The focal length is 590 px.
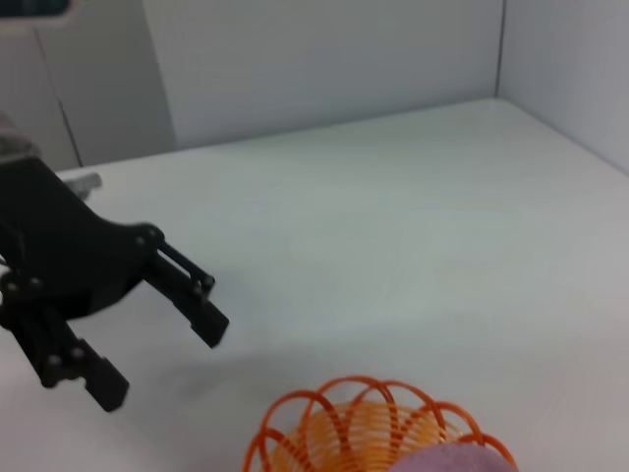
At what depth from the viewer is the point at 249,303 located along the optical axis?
0.431 metres

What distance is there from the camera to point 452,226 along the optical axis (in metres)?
0.497

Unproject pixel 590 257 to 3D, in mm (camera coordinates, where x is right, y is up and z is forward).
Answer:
(200, -15, 447)

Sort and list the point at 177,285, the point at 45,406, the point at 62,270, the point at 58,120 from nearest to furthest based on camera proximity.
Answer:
the point at 62,270, the point at 177,285, the point at 45,406, the point at 58,120

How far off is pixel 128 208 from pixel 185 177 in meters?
0.073

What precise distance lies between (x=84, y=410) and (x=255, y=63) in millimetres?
425

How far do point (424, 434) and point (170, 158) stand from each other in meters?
0.459

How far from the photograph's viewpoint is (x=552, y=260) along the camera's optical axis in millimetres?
448

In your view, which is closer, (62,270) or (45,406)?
(62,270)

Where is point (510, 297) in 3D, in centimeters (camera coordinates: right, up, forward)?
(13.2, -4.2, 41.5)

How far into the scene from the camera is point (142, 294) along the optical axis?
1.473ft

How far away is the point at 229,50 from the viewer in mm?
644

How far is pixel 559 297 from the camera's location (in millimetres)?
411

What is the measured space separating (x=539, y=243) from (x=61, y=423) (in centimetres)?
35.7

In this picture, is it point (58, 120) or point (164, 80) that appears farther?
point (58, 120)

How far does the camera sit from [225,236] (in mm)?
511

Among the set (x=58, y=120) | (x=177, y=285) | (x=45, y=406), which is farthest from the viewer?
(x=58, y=120)

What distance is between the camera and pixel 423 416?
296 mm

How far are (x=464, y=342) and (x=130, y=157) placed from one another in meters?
0.768

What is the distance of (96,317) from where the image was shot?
43.2 centimetres

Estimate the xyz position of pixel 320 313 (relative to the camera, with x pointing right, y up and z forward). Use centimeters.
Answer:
(0.0, -5.3, 41.6)

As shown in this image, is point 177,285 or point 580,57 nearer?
point 177,285

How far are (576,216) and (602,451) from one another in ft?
0.769
